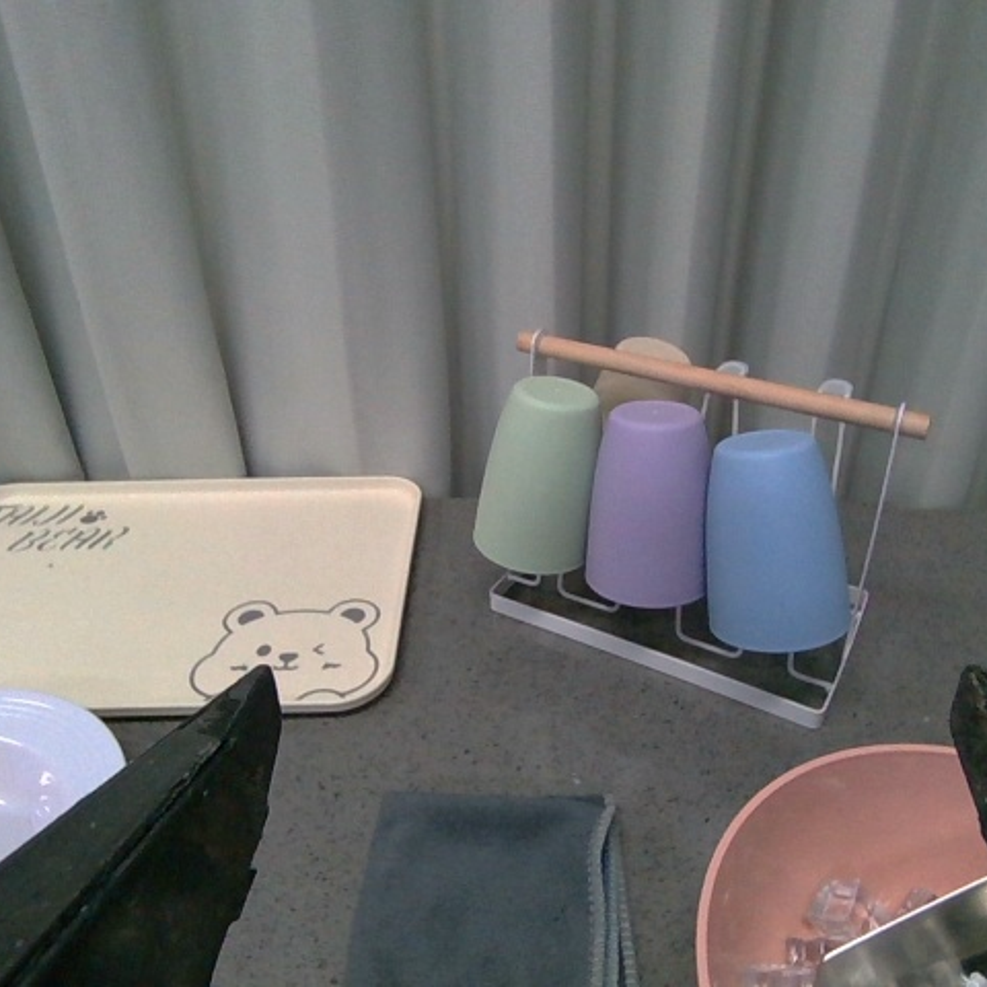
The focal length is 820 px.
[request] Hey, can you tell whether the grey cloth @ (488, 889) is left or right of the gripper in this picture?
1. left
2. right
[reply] 1. left
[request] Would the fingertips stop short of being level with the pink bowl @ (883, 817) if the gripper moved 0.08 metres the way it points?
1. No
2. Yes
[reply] 2. Yes
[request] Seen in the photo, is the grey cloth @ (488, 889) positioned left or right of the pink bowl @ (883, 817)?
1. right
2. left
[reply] 2. left
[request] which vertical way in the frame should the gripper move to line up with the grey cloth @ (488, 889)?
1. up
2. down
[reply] 2. down
